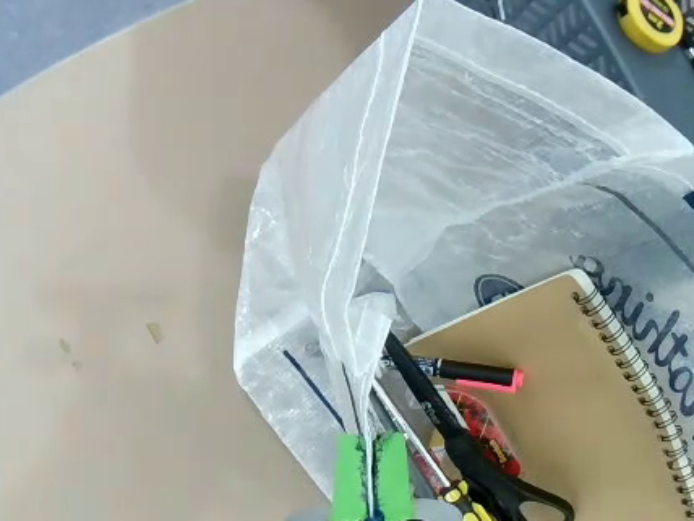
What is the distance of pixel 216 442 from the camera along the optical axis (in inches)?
13.87

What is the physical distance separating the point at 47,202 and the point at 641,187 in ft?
1.104

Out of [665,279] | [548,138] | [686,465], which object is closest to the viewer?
[548,138]

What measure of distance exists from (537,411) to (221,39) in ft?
1.011

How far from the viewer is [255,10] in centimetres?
38.2

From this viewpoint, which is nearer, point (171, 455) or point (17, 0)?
point (171, 455)

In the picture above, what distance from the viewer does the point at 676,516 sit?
26.0cm

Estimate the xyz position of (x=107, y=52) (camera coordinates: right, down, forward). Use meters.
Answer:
(-0.163, -0.143, 0.363)

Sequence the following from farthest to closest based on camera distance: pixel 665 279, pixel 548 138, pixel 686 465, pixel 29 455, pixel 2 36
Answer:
pixel 2 36
pixel 29 455
pixel 686 465
pixel 665 279
pixel 548 138

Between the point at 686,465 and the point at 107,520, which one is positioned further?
the point at 107,520

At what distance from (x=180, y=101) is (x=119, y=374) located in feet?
0.584

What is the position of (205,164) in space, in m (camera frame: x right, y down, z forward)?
(-0.091, -0.062, 0.367)

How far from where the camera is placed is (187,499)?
345mm

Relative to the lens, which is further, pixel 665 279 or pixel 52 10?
pixel 52 10

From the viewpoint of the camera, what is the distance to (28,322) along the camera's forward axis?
33.9cm

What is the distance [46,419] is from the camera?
33.5cm

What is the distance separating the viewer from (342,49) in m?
0.389

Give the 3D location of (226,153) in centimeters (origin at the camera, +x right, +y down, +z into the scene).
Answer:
(-7.8, -6.9, 37.0)

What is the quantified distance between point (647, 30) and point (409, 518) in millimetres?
453

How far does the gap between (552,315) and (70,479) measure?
1.006ft

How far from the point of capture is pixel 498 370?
0.979 feet

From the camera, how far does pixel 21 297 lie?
339mm

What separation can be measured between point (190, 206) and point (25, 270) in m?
0.117
